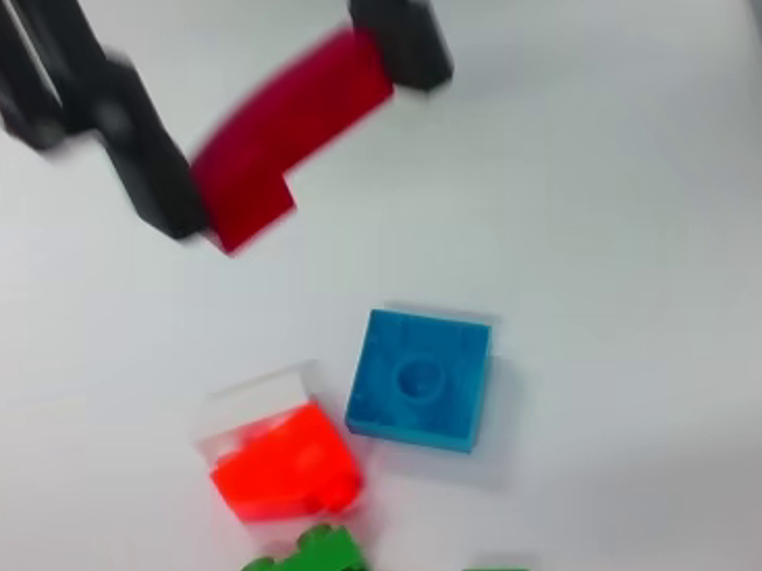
The red block at x=297, y=472 — how wide is it in reality? A rough figure will do.
roughly 0.03 m
What depth would a depth sensor at the camera report for the red block at x=297, y=472? A rough figure will do.
roughly 0.30 m
What distance separates the white block at x=248, y=410 from the red block at x=297, y=472? A rough figure will do.
roughly 0.02 m
